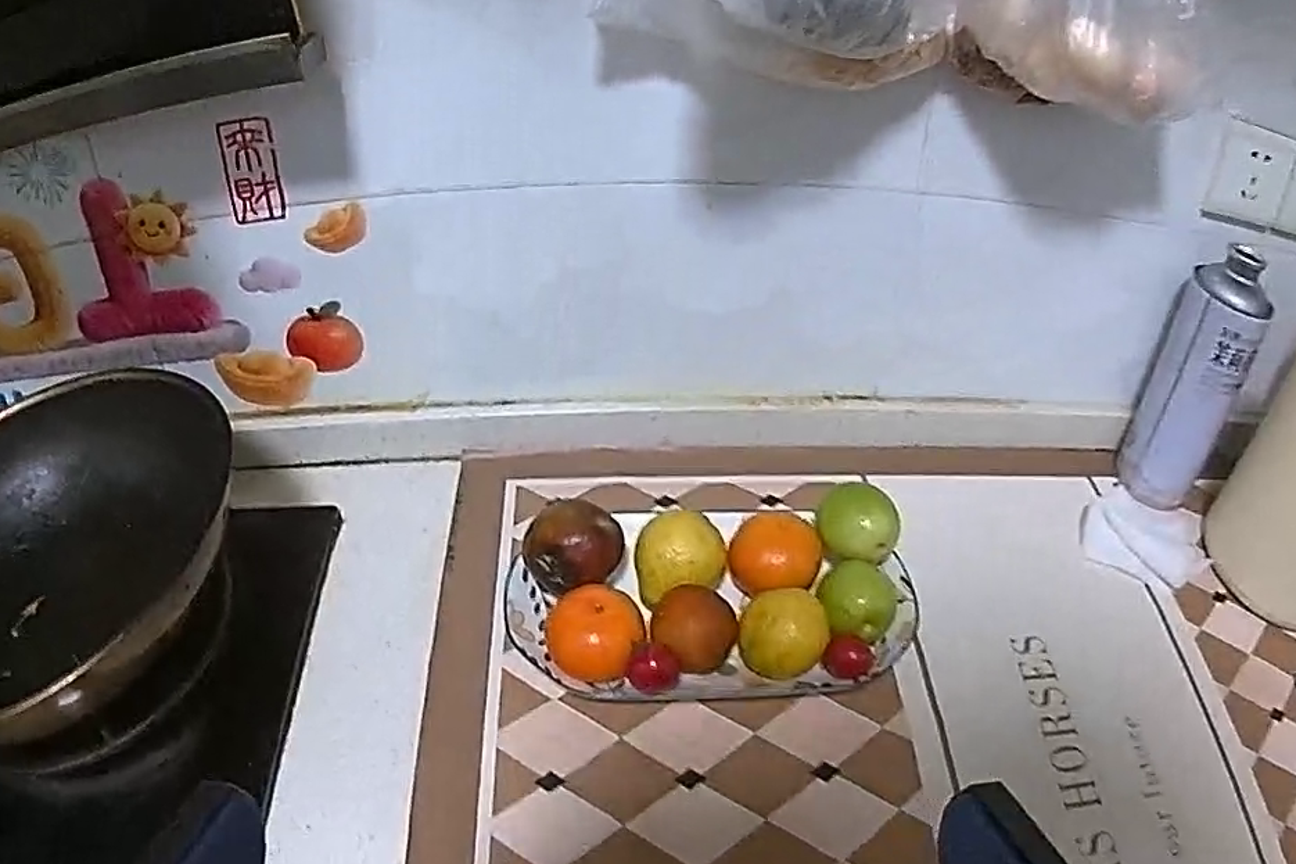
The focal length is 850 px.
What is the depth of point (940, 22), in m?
0.41
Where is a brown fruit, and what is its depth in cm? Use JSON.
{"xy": [695, 624], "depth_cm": 50.6}
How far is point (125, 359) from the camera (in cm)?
63.0
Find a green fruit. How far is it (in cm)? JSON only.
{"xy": [855, 517], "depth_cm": 54.5}
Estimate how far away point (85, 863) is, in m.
0.44
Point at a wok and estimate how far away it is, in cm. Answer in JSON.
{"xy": [47, 555], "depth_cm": 53.7}
